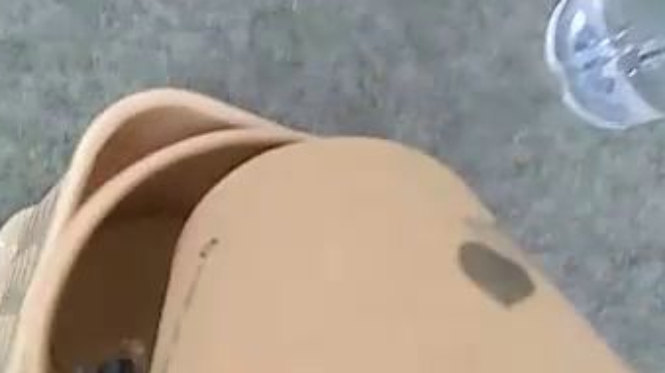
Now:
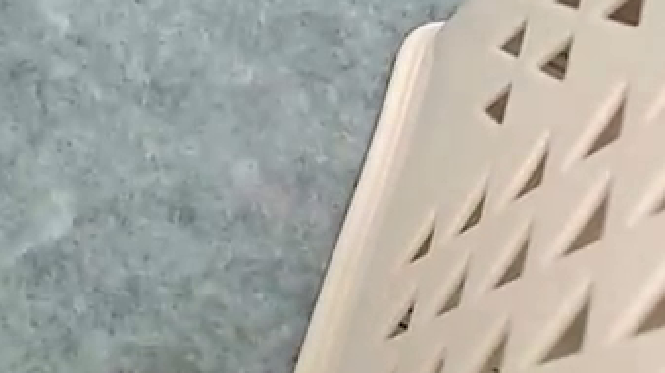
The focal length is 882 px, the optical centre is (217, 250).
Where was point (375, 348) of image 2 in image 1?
out of view
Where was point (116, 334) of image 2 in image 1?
out of view
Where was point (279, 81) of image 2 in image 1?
out of view
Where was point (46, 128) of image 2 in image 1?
out of view
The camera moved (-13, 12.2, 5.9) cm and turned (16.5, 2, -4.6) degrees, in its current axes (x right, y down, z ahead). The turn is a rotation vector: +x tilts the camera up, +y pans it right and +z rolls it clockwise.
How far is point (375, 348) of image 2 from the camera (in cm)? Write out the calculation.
Match in image 1: out of view, so can't triangulate
Estimated depth ≈ 15.6 cm
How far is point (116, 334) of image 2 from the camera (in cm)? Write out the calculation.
Match in image 1: out of view, so can't triangulate
Estimated depth ≈ 17.4 cm
